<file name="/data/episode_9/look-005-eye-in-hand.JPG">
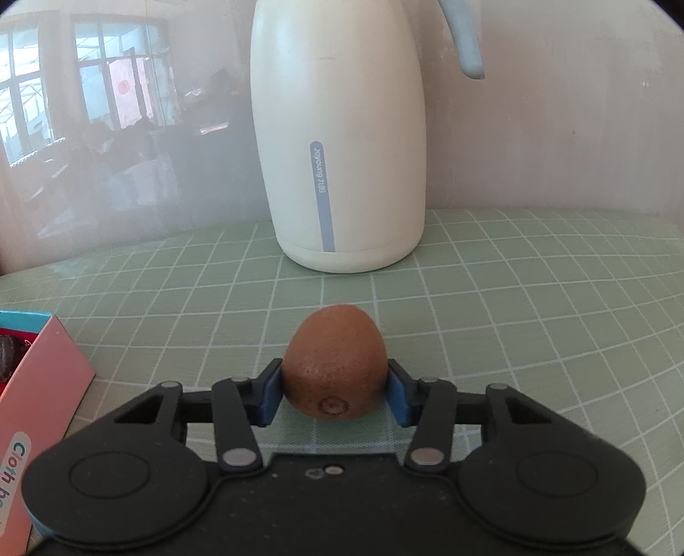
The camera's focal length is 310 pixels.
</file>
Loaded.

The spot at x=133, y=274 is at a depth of 273 mm.
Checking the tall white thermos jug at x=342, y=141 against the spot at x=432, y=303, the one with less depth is the tall white thermos jug at x=342, y=141.
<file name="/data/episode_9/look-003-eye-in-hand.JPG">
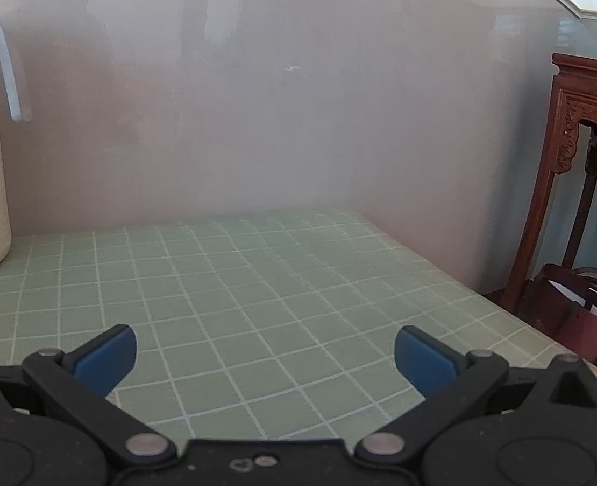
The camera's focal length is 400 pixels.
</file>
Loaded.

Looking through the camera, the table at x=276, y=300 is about 336 mm away.
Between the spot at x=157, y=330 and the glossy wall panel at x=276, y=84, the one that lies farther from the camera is the glossy wall panel at x=276, y=84.
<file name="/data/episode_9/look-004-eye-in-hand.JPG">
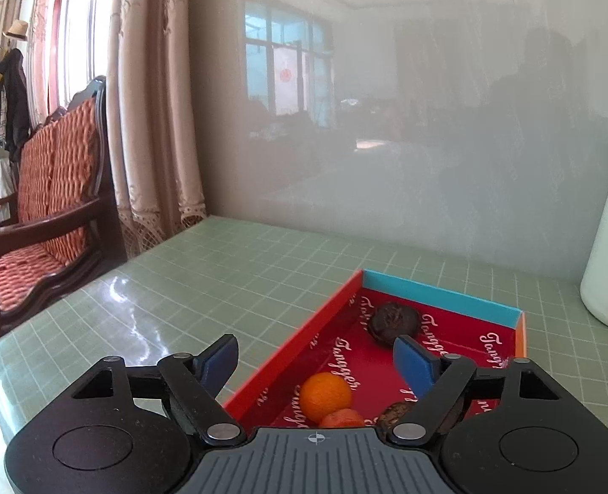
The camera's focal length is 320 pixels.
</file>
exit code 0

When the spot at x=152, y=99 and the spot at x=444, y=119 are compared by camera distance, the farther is the spot at x=152, y=99.
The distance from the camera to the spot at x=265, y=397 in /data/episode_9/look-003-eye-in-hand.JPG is 230 mm.
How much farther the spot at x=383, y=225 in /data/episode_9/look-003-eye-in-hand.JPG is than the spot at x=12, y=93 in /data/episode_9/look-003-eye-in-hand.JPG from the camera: 398 mm.
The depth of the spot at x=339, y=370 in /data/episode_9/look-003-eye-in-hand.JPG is 260 mm.
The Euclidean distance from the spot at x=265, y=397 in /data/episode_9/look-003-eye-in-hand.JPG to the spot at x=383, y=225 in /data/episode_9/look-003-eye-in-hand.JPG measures 473 mm.
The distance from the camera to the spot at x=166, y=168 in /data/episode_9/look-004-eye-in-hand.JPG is 614 mm.
